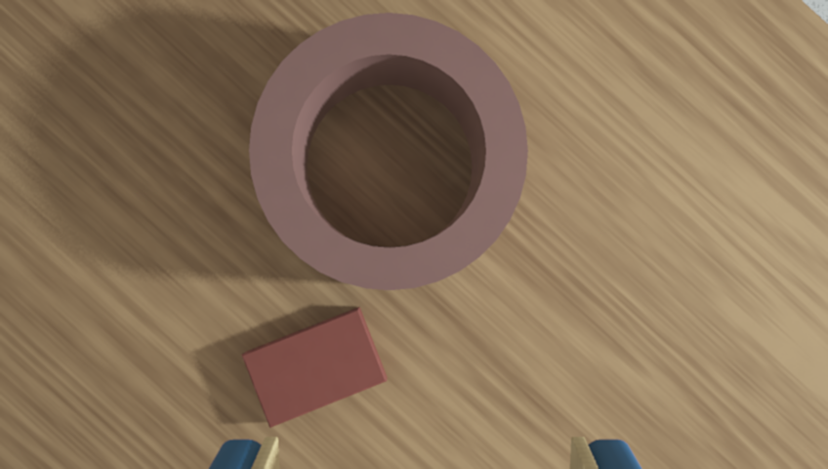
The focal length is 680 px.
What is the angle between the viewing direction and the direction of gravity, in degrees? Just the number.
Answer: 3
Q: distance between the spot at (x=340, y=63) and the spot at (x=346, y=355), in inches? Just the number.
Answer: 5
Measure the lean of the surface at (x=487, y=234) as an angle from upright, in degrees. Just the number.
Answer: 90
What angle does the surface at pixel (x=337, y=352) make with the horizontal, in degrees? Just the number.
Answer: 0
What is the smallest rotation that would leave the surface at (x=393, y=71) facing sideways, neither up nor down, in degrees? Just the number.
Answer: 0
